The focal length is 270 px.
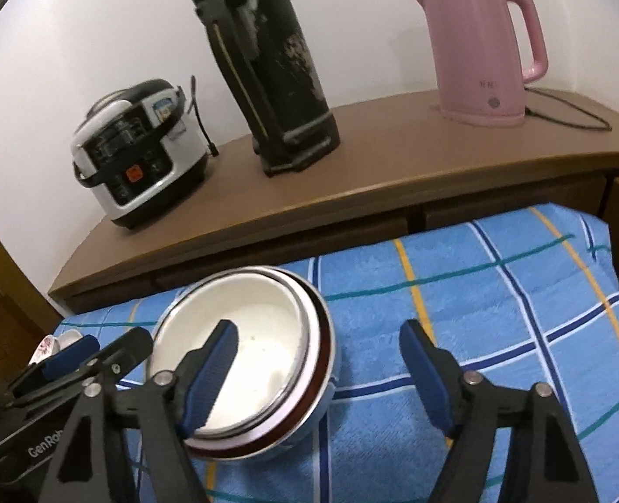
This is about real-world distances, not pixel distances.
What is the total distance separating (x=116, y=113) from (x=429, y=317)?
0.422 m

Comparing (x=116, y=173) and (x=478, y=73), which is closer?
(x=478, y=73)

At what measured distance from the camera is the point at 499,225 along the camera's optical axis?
20.7 cm

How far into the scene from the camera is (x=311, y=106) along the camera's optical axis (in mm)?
283

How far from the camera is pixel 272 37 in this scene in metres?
0.219

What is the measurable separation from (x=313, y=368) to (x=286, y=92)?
0.271 meters

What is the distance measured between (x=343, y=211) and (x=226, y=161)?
0.306 metres

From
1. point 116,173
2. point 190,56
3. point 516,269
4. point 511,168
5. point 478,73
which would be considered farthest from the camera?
point 190,56

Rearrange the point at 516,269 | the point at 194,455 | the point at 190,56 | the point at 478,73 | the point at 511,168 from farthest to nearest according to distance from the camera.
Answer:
1. the point at 190,56
2. the point at 478,73
3. the point at 511,168
4. the point at 516,269
5. the point at 194,455

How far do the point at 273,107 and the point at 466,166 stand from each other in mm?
208

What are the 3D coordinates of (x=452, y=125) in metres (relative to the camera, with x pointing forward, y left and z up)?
(0.297, -0.192, 0.172)

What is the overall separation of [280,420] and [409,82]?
634 mm

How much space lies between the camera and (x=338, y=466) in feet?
0.390

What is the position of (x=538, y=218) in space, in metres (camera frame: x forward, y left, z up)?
(0.193, -0.227, 0.034)

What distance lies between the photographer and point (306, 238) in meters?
0.274

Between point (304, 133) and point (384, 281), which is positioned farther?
point (304, 133)

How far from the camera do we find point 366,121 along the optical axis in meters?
0.389

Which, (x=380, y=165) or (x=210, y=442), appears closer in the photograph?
(x=210, y=442)

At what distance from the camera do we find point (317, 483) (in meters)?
0.114

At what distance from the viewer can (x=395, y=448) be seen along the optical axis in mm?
117

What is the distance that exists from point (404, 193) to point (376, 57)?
1.397ft

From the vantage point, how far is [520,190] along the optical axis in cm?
21.9

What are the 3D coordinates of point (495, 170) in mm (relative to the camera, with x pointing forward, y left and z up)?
(208, -182, 80)
